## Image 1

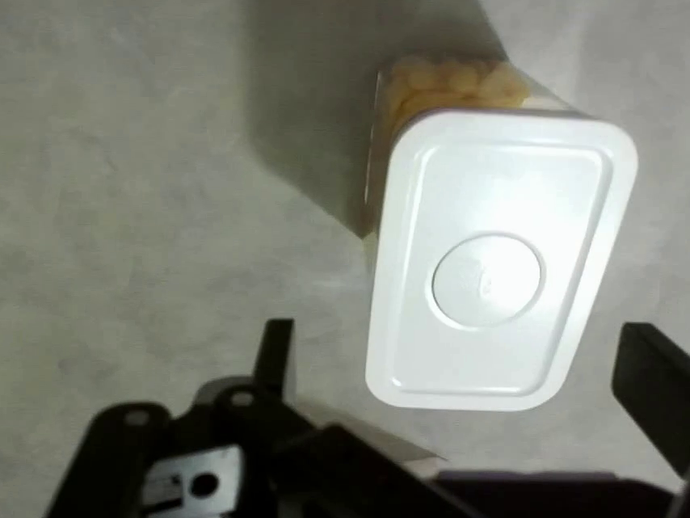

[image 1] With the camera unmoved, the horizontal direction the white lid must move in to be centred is left.
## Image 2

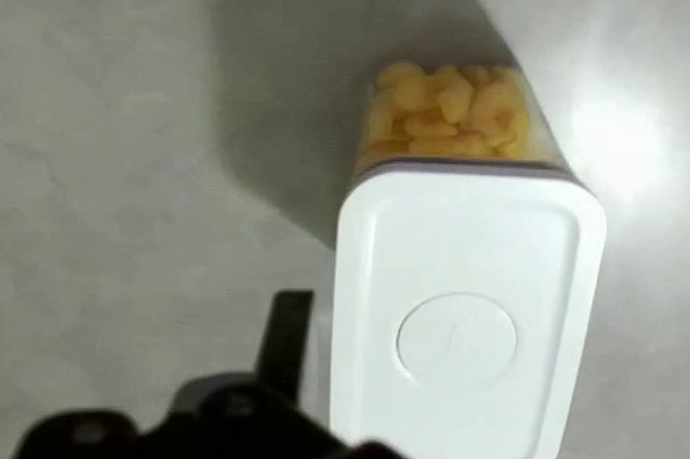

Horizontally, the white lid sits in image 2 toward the right.
